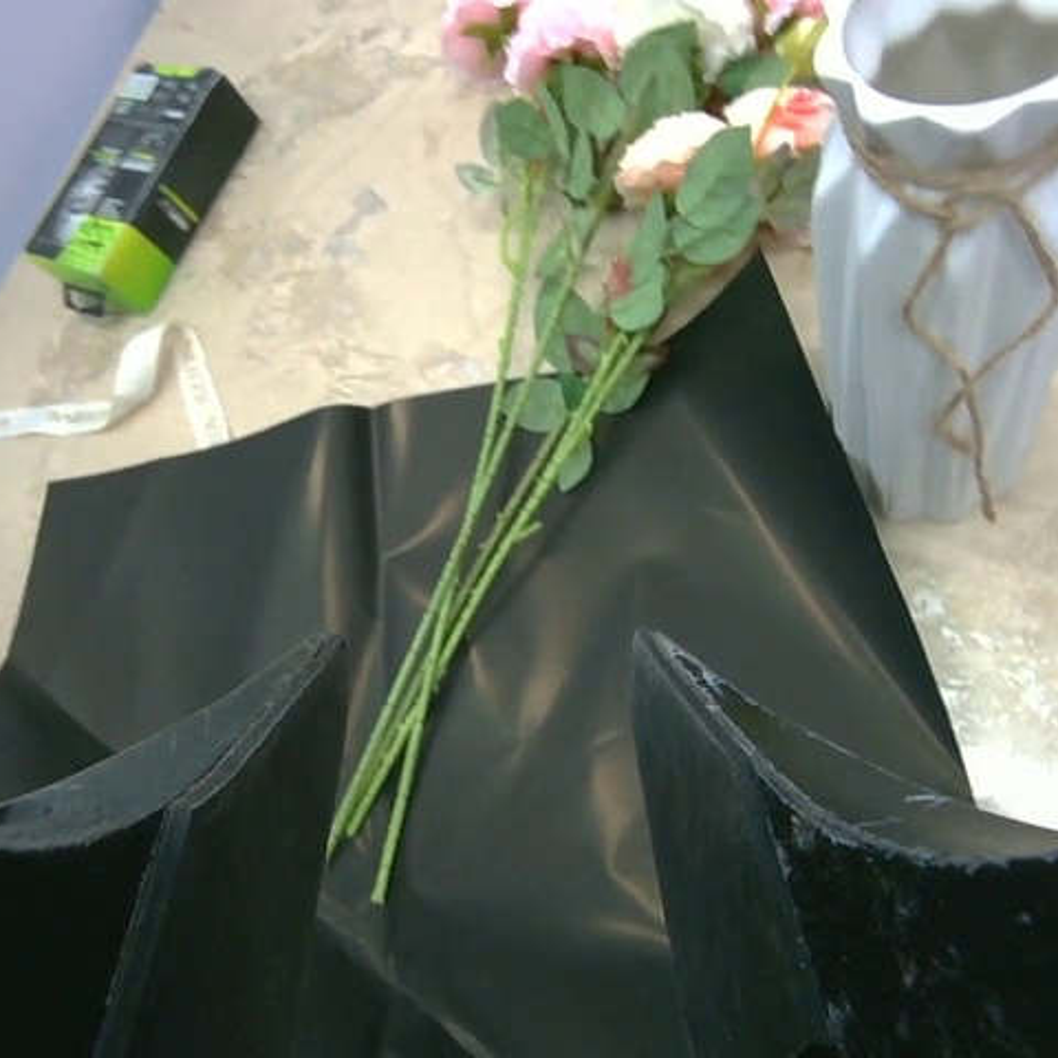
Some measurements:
After a quarter turn clockwise, is the pink rose at column 547, row 45 above or below the beige ribbon at column 964, row 197? Answer: Above.
If the beige ribbon at column 964, row 197 got shoved away from the pink rose at column 547, row 45, would it move to the right from the camera's view? Answer: Yes.
If the green-and-black box at column 175, row 133 were pushed directly toward the centre of the photo, which way would it move in the image, right or left? Answer: Right.
Assuming identical actual sizes, which would cover more pixels: the beige ribbon at column 964, row 197 or the pink rose at column 547, row 45? Answer: The beige ribbon.
